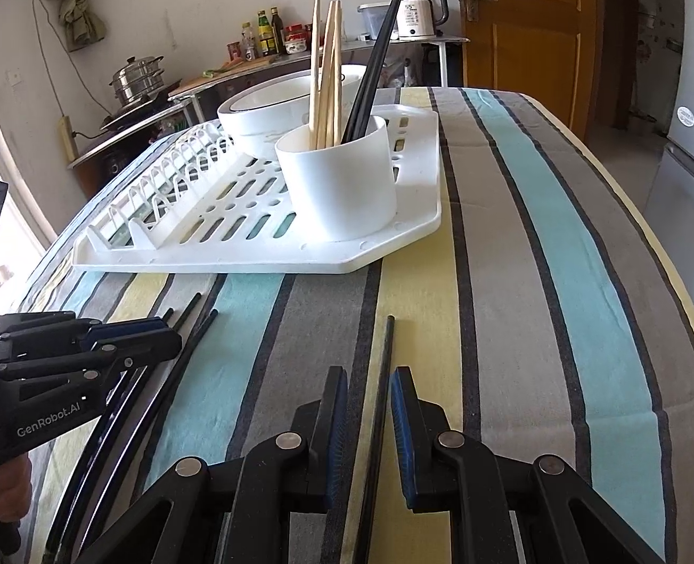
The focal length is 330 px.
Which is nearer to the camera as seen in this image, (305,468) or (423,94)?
(305,468)

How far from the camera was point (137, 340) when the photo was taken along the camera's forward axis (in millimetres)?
150

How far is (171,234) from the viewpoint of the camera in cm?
25.9

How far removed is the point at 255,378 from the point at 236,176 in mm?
240

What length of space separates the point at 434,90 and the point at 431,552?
0.561m

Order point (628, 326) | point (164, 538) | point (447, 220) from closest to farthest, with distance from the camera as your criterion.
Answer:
point (164, 538) → point (628, 326) → point (447, 220)

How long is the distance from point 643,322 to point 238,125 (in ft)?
1.082

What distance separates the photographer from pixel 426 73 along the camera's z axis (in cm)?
136.6

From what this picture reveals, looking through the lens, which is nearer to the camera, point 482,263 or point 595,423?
point 595,423

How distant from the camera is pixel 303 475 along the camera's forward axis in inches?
2.68

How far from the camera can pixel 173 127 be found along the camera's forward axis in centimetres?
116.3

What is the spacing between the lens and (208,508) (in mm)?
59

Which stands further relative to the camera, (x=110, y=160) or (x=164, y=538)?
(x=110, y=160)

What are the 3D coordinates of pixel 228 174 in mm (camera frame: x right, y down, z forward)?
(-127, -115, 324)

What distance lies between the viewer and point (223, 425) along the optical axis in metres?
0.141

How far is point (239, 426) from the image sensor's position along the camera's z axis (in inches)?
5.49

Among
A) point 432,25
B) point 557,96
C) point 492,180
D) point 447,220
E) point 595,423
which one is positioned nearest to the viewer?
point 595,423

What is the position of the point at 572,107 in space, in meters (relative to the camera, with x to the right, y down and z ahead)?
(1.159, -0.938, 1.240)

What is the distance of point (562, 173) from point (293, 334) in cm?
26.9

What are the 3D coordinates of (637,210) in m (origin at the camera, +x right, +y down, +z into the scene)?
(0.248, -0.066, 0.195)

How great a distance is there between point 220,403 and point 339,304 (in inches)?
3.29

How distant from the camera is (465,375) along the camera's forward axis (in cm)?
14.0

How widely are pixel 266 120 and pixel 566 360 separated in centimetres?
26.5
